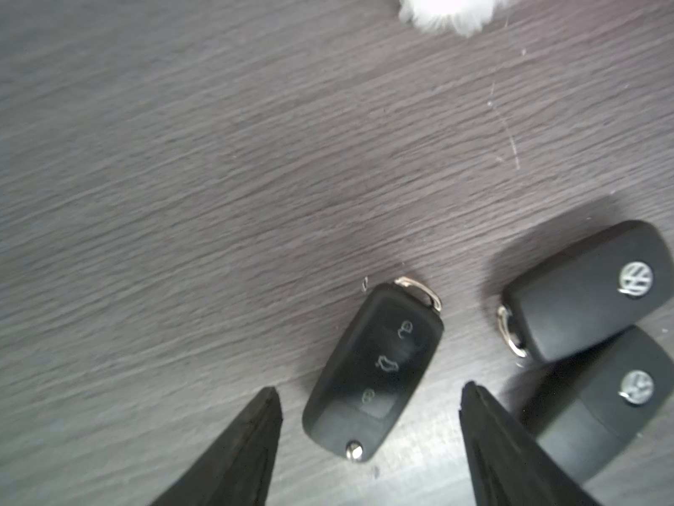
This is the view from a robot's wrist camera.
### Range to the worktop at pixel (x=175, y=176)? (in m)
0.119 m

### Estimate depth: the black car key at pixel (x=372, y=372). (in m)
0.102 m

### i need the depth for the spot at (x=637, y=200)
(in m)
0.106 m

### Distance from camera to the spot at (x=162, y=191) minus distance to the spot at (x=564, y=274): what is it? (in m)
0.025 m

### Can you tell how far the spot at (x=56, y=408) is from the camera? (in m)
0.130 m

